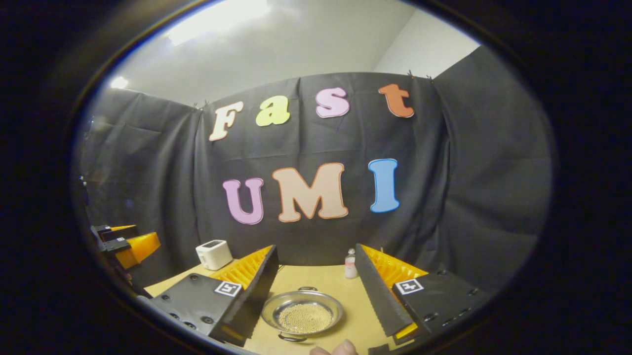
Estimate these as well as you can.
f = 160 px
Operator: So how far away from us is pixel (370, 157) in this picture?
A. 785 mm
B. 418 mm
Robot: A
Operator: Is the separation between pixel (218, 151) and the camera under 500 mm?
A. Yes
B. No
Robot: B
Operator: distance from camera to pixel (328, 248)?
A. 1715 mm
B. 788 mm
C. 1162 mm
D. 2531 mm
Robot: B
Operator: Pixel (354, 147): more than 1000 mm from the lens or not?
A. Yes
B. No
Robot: B
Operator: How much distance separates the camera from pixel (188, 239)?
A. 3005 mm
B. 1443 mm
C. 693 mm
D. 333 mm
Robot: C
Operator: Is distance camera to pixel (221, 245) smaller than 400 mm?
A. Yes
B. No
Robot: B
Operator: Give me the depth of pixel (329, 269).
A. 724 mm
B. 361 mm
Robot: A
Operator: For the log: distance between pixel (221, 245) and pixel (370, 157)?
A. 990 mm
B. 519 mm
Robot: A
